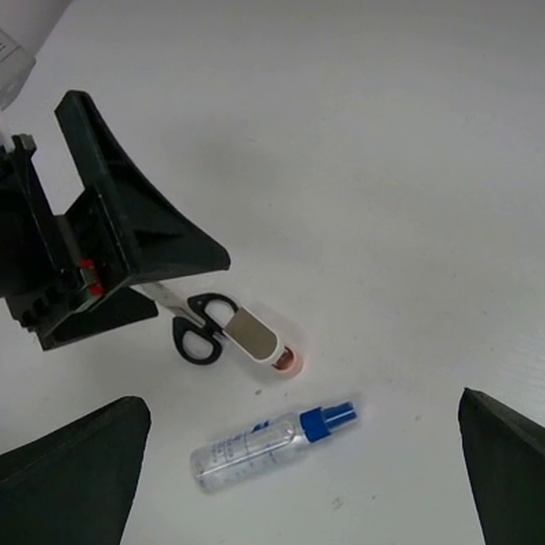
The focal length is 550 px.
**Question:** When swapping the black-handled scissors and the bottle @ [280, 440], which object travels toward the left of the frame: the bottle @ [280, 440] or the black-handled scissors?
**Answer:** The bottle.

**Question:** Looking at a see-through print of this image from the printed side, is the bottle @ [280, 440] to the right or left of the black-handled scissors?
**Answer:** Right.

